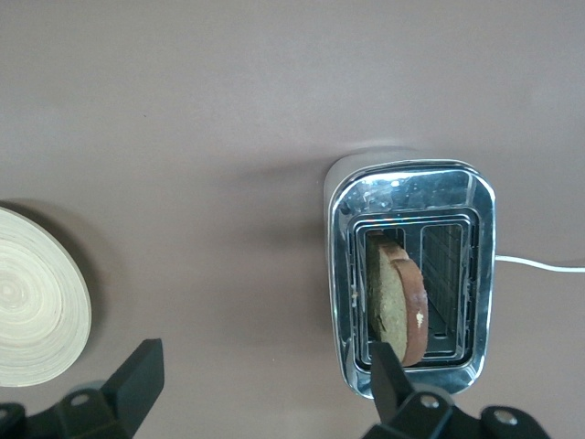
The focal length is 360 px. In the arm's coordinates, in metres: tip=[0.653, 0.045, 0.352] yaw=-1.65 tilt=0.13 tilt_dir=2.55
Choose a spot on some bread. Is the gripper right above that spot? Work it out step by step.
Bread: at (397, 294)
Where the gripper would land: (300, 206)
Gap right in the picture ≈ 0.092 m
Gap up in the picture ≈ -0.038 m
Picture right, in the arm's axes = (cos(yaw), sin(yaw)) = (cos(-1.65), sin(-1.65)) = (-0.079, -0.997)
Picture up, in the arm's axes = (-sin(yaw), cos(yaw)) = (0.997, -0.079)
Move = gap right · picture right + gap up · picture up = 0.092 · (-0.079, -0.997) + (-0.038) · (0.997, -0.079) = (-0.045, -0.089) m
Goal = tip + move = (0.653, 0.045) + (-0.045, -0.089) = (0.608, -0.044) m
Length of the move = √((-0.045)² + (-0.089)²) = 0.100 m
Lined up (within 0.02 m)? 0.100 ≥ 0.02, so no
